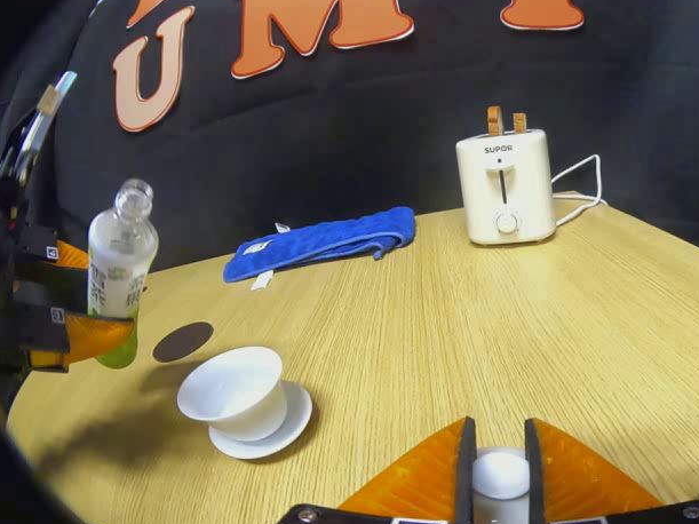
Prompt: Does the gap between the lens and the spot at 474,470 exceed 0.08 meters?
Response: Yep.

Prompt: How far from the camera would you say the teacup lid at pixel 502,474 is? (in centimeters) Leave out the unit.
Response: 9.5

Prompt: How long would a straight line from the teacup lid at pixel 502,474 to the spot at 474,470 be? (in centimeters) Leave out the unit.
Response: 1.0

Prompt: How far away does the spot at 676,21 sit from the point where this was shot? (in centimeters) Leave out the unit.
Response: 36.4

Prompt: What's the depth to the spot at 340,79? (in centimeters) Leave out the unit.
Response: 65.9

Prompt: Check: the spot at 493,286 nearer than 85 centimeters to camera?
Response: Yep.

